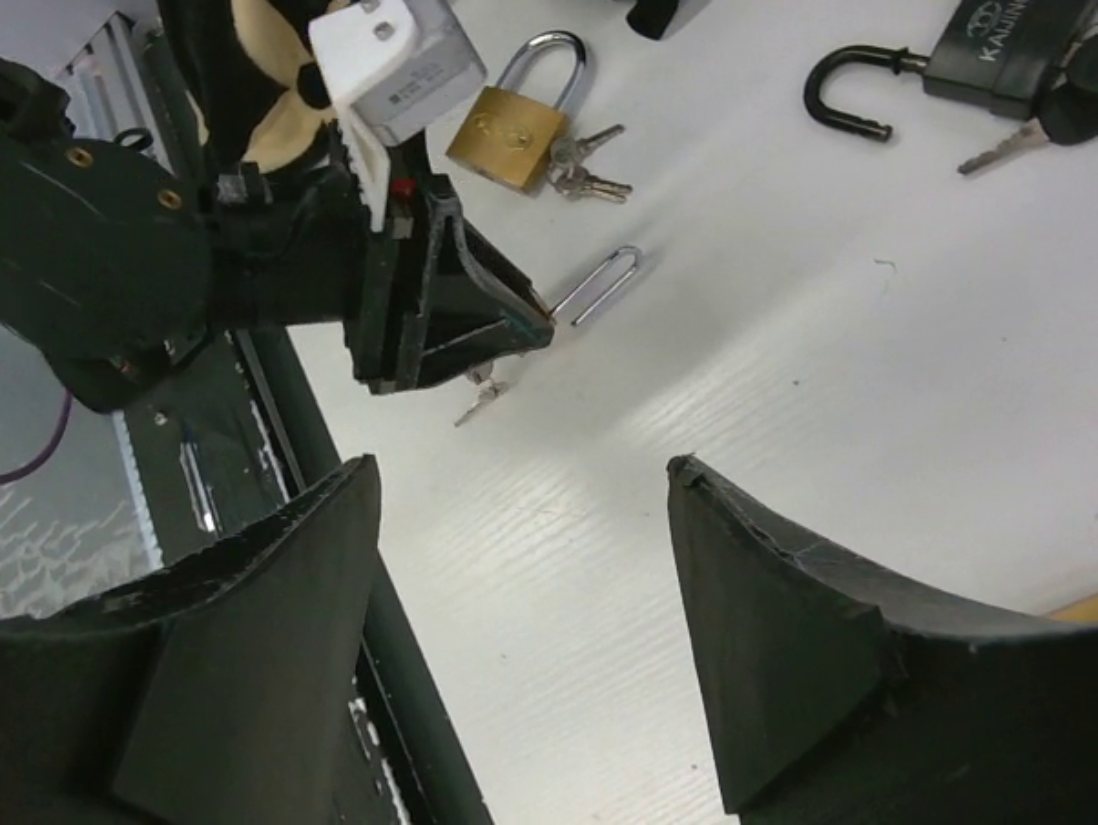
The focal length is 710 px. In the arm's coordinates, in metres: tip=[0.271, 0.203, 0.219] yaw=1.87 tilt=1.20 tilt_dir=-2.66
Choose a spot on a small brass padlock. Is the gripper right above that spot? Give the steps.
Small brass padlock: at (509, 130)
Going straight down, the gripper lands at: (718, 533)
Gap right in the image ≈ -0.102 m
Gap up in the image ≈ 0.236 m
Image right, in the arm's axes = (cos(yaw), sin(yaw)) = (cos(1.87), sin(1.87)) = (-0.295, 0.956)
Image up, in the arm's axes = (-sin(yaw), cos(yaw)) = (-0.956, -0.295)
Move = gap right · image right + gap up · image up = -0.102 · (-0.295, 0.956) + 0.236 · (-0.956, -0.295) = (-0.196, -0.167) m
Target = tip + move = (0.271, 0.203) + (-0.196, -0.167) = (0.075, 0.036) m
Length of the move = √((-0.196)² + (-0.167)²) = 0.257 m
Lined up (within 0.02 m)? 0.257 ≥ 0.02, so no
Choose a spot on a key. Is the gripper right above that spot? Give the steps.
Key: at (1073, 117)
Going straight down, the gripper lands at: (718, 533)
Gap right in the image ≈ 0.162 m
Gap up in the image ≈ 0.166 m
Image right, in the arm's axes = (cos(yaw), sin(yaw)) = (cos(1.87), sin(1.87)) = (-0.295, 0.956)
Image up, in the arm's axes = (-sin(yaw), cos(yaw)) = (-0.956, -0.295)
Move = gap right · image right + gap up · image up = 0.162 · (-0.295, 0.956) + 0.166 · (-0.956, -0.295) = (-0.206, 0.106) m
Target = tip + move = (0.271, 0.203) + (-0.206, 0.106) = (0.065, 0.309) m
Length of the move = √((-0.206)² + 0.106²) = 0.232 m
Lined up (within 0.02 m)? 0.232 ≥ 0.02, so no
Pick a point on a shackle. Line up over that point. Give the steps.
Shackle: at (546, 41)
Going straight down, the gripper lands at: (718, 533)
Gap right in the image ≈ -0.082 m
Gap up in the image ≈ 0.298 m
Image right, in the arm's axes = (cos(yaw), sin(yaw)) = (cos(1.87), sin(1.87)) = (-0.295, 0.956)
Image up, in the arm's axes = (-sin(yaw), cos(yaw)) = (-0.956, -0.295)
Move = gap right · image right + gap up · image up = -0.082 · (-0.295, 0.956) + 0.298 · (-0.956, -0.295) = (-0.261, -0.166) m
Target = tip + move = (0.271, 0.203) + (-0.261, -0.166) = (0.010, 0.037) m
Length of the move = √((-0.261)² + (-0.166)²) = 0.309 m
Lined up already (within 0.02 m)? 0.309 ≥ 0.02, so no
